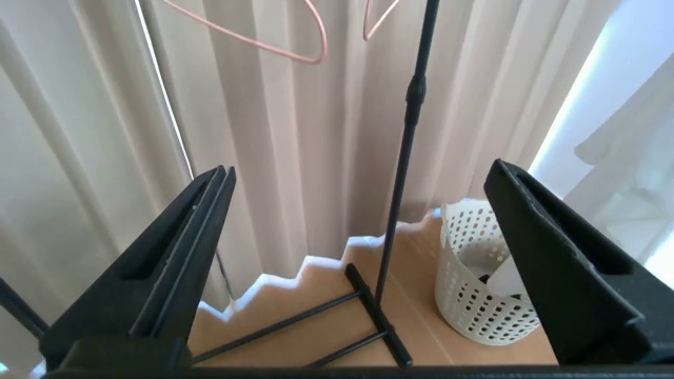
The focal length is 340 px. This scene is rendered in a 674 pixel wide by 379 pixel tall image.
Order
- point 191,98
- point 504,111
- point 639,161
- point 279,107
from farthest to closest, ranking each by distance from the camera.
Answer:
point 504,111 > point 279,107 > point 191,98 > point 639,161

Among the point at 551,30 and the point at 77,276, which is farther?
the point at 551,30

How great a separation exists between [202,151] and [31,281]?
0.534m

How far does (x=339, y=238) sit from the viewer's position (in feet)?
4.144

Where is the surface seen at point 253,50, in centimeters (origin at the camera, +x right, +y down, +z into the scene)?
(-16.8, -28.9, 71.4)

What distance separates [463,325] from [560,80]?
3.152 ft

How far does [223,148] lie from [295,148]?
20.6 centimetres

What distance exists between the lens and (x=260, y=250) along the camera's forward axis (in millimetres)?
1171

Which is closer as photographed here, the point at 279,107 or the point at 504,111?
the point at 279,107

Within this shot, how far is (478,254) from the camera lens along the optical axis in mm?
1301

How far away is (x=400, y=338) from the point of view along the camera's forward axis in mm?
1123

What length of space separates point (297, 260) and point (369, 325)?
0.336 meters

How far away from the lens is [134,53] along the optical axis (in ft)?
2.030

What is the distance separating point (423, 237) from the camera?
1473 mm

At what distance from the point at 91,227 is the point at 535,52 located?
1.385m

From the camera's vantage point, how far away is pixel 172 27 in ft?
2.071

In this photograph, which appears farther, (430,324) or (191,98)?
(430,324)

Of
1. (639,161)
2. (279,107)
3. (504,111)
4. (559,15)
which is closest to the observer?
(639,161)

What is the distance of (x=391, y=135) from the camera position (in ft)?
3.532

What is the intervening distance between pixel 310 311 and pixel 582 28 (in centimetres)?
132.9

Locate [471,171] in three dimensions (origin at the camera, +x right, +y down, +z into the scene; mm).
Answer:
(561, -74, 1413)

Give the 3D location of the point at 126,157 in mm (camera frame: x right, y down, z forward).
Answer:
(-468, -71, 774)

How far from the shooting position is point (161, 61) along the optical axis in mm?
641
